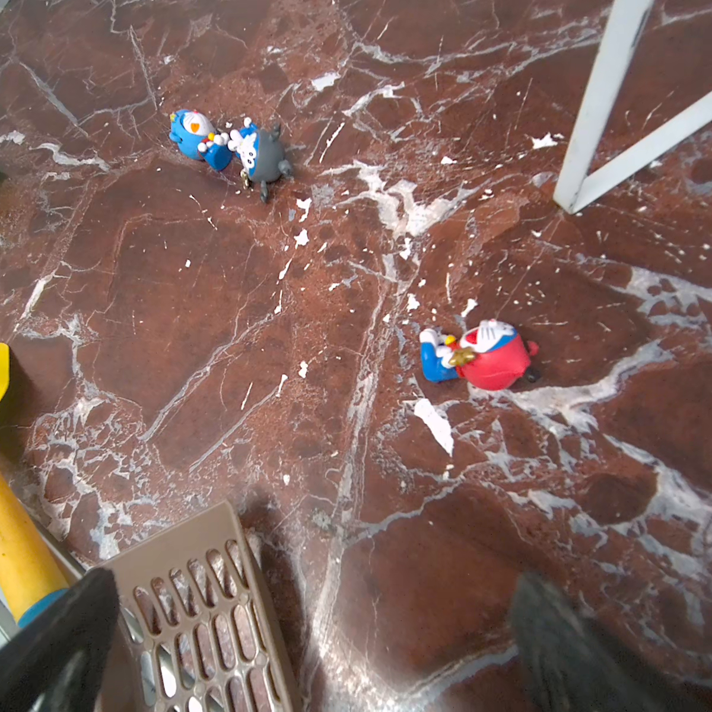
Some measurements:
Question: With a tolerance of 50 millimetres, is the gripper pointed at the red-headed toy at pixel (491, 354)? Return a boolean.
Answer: False

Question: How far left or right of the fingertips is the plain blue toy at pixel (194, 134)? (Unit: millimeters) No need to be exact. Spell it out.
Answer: Left seventy-six millimetres

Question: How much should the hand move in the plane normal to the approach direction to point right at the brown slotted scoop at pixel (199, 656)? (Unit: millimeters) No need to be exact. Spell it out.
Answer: Left fifty millimetres / down one hundred fifteen millimetres

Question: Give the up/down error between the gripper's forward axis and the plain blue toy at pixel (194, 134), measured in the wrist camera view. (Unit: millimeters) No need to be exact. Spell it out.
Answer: Up ninety-two millimetres

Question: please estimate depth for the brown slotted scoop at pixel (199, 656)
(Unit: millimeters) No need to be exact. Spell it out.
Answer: One hundred eighty-nine millimetres

